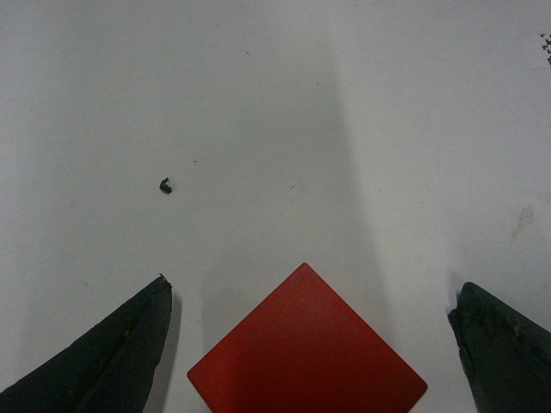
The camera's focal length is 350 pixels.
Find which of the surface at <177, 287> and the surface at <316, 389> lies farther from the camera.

The surface at <177, 287>

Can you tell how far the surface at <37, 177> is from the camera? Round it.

0.14 meters

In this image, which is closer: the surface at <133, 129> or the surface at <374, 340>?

The surface at <374, 340>

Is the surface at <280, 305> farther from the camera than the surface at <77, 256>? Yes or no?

No

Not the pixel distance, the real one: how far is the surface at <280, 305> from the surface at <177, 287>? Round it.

0.04 meters

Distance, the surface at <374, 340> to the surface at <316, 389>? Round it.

0.02 meters

